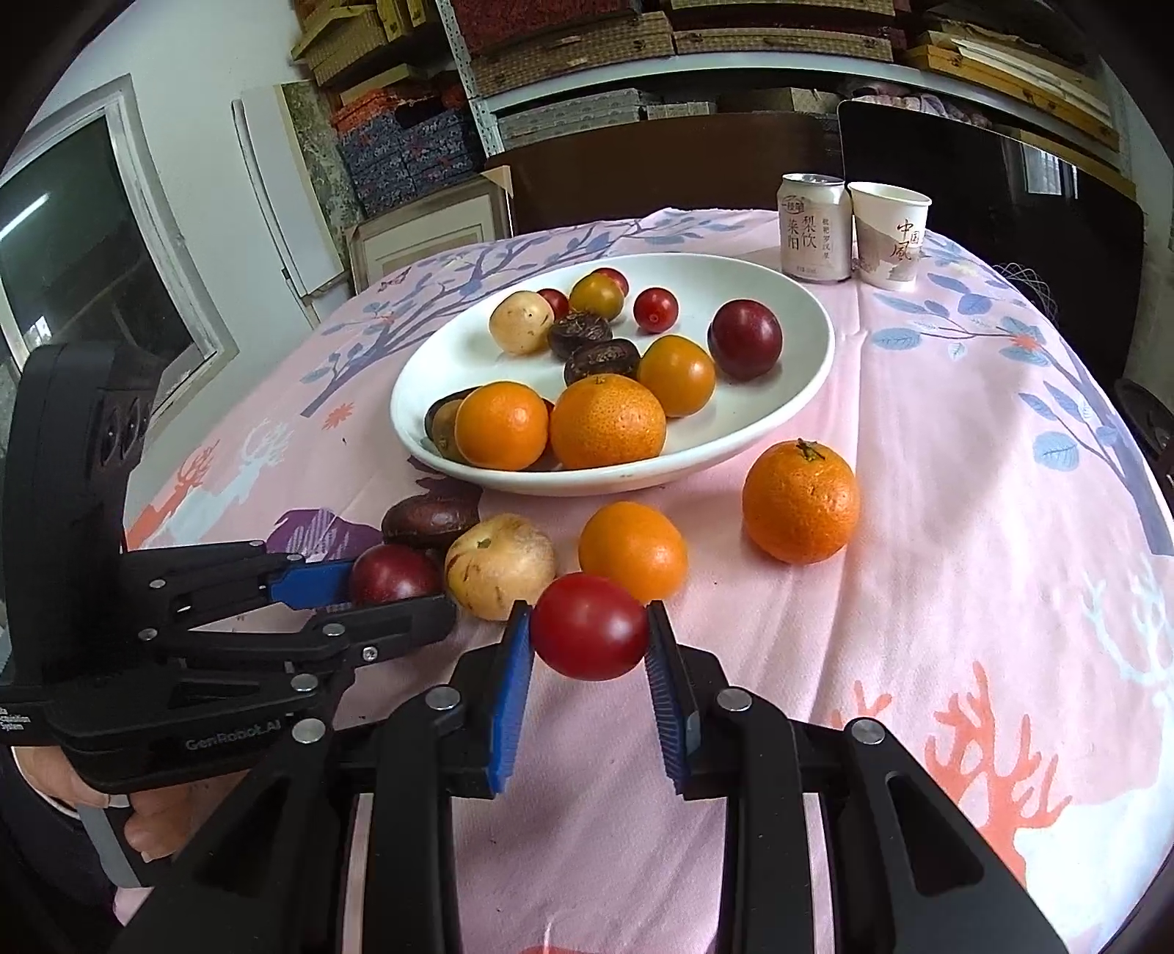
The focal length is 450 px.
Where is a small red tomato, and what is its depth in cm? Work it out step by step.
Position in the image: (588, 627)
Endpoints: (538, 599), (640, 658)
Size in pixels = sqrt((640 - 538)^2 + (658 - 599)^2) = 118 px
Real size ≈ 3.0 cm
Depth = focal length * real size / size in pixels = 450 * 3.0 / 118 = 11.4 cm
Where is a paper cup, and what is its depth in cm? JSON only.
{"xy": [890, 213], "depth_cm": 23.2}
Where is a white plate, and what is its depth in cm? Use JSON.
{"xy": [458, 359], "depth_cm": 29.6}
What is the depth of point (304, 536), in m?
0.235
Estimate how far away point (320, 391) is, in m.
0.376
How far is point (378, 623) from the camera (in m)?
0.127
